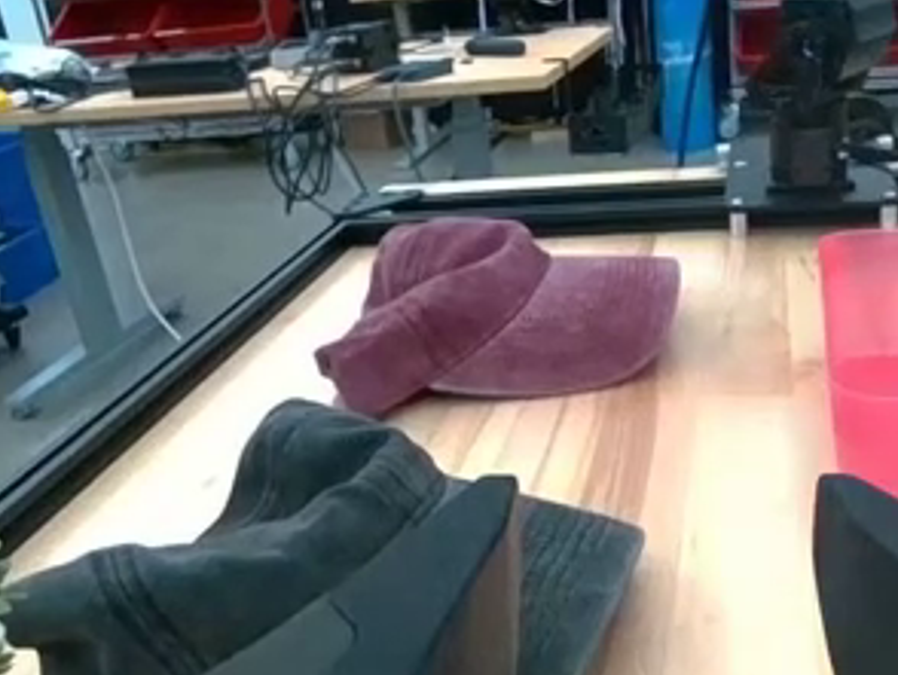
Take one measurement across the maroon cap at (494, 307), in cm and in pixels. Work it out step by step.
Physical span ~ 17.5 cm
Opposite edges: (355, 324), (676, 285)
Apparent span = sqrt((676 - 355)**2 + (324 - 285)**2) = 323 px
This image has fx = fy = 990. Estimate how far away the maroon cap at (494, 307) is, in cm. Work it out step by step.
Depth = focal length * physical span / apparent span = 990 * 17.5 / 323 = 53.6 cm
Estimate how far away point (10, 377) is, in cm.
245.6
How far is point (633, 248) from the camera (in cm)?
72.0
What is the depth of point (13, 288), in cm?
273.1
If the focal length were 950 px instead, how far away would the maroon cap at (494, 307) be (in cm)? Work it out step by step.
Depth = focal length * physical span / apparent span = 950 * 17.5 / 323 = 51.5 cm
